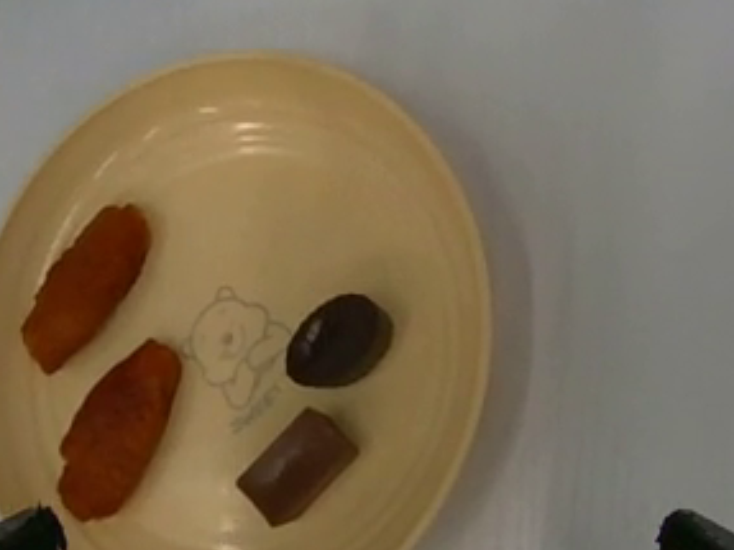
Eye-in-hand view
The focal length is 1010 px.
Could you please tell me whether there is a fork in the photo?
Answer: No
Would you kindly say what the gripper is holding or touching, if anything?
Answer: The gripper isn't holding or touching anything.
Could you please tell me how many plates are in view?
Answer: One plate
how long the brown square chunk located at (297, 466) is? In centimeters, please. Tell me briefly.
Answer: 3.7 cm or so.
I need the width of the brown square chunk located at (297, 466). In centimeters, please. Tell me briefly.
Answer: The brown square chunk located at (297, 466): about 2.2 cm.
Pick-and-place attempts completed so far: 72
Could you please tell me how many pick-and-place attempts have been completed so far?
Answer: 72 attempts
